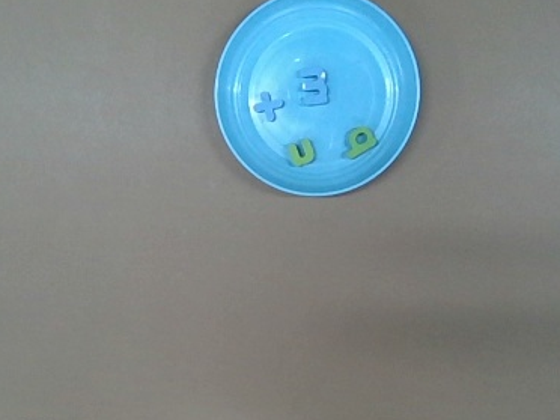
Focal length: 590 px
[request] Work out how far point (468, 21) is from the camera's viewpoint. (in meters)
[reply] roughly 0.589 meters
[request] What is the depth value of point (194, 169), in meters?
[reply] roughly 0.609 meters
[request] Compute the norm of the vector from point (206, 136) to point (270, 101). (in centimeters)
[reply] roughly 7.4 centimeters
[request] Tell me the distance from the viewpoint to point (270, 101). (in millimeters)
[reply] roughly 594 millimeters
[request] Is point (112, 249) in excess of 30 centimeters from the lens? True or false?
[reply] true
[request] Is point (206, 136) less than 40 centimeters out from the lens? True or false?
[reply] false
